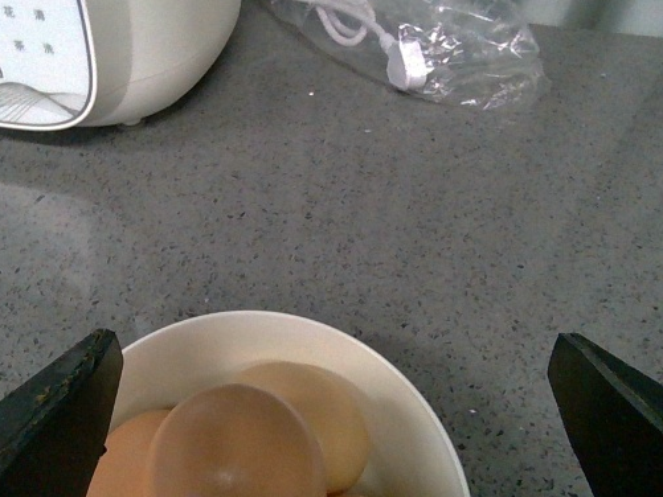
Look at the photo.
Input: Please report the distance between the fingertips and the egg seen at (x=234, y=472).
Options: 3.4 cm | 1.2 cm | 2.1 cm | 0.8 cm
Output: 3.4 cm
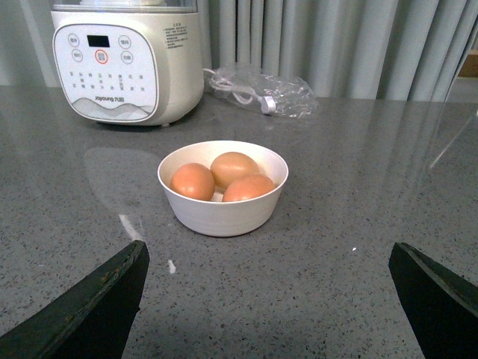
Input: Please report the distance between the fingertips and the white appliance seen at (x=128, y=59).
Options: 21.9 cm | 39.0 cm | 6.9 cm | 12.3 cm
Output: 39.0 cm
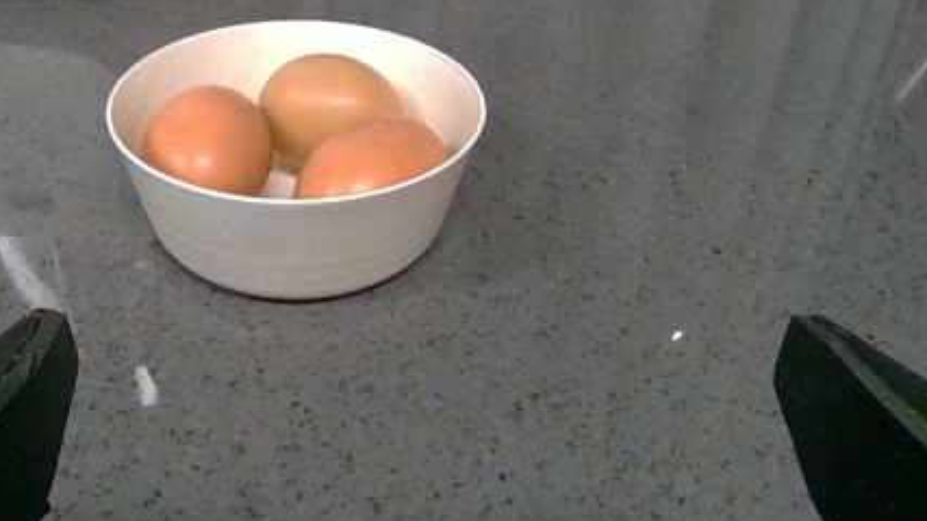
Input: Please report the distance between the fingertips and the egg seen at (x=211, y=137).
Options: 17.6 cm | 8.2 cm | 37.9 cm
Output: 17.6 cm
